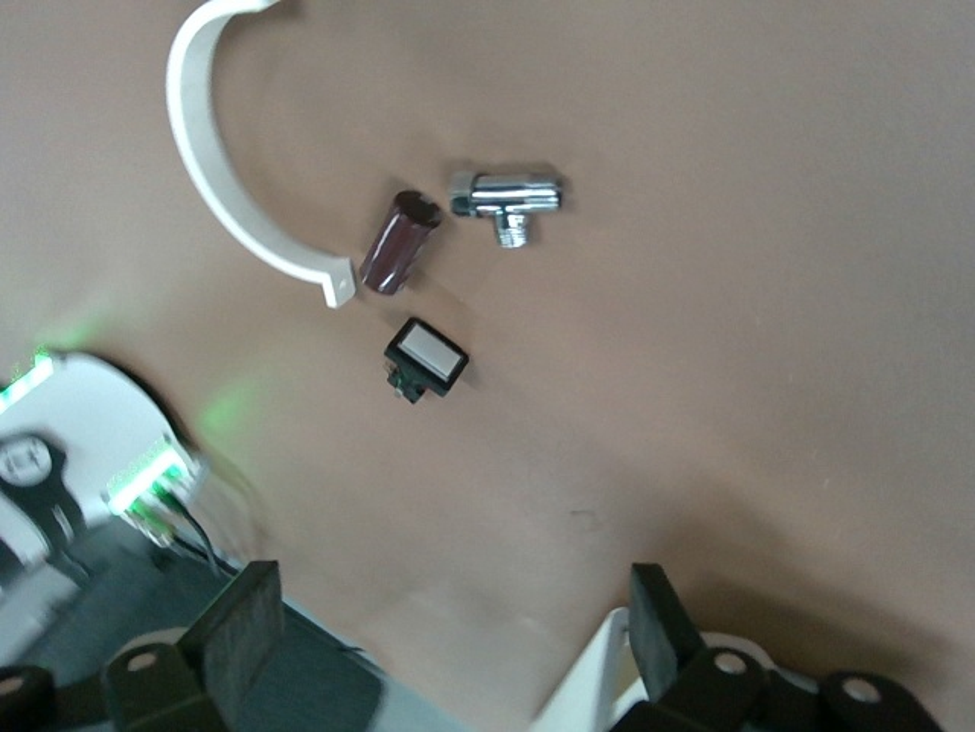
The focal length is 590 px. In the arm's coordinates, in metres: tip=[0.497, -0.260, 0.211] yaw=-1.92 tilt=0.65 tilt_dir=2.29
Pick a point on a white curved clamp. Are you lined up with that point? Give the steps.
White curved clamp: pixel (194, 46)
Spot straight below the gripper: (607, 257)
Error right in the picture ≈ -0.233 m
Error up in the picture ≈ 0.099 m
Picture right, in the arm's axes = (cos(yaw), sin(yaw)) = (cos(-1.92), sin(-1.92)) = (-0.342, -0.940)
Picture up, in the arm's axes = (-sin(yaw), cos(yaw)) = (0.940, -0.342)
Move = error right × picture right + error up × picture up = -0.233 × (-0.342, -0.940) + 0.099 × (0.940, -0.342) = (0.173, 0.185) m
New position = tip + move = (0.497, -0.260) + (0.173, 0.185) = (0.670, -0.075) m
Length of the move = √(0.173² + 0.185²) = 0.253 m
Lined up (within 0.02 m)? 0.253 ≥ 0.02, so no
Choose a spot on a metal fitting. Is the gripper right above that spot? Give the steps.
Metal fitting: pixel (506, 199)
Spot straight below the gripper: (607, 257)
Error right in the picture ≈ -0.053 m
Error up in the picture ≈ 0.034 m
Picture right, in the arm's axes = (cos(yaw), sin(yaw)) = (cos(-1.92), sin(-1.92)) = (-0.342, -0.940)
Picture up, in the arm's axes = (-sin(yaw), cos(yaw)) = (0.940, -0.342)
Move = error right × picture right + error up × picture up = -0.053 × (-0.342, -0.940) + 0.034 × (0.940, -0.342) = (0.050, 0.038) m
New position = tip + move = (0.497, -0.260) + (0.050, 0.038) = (0.547, -0.222) m
Length of the move = √(0.050² + 0.038²) = 0.063 m
Lined up (within 0.02 m)? 0.063 ≥ 0.02, so no
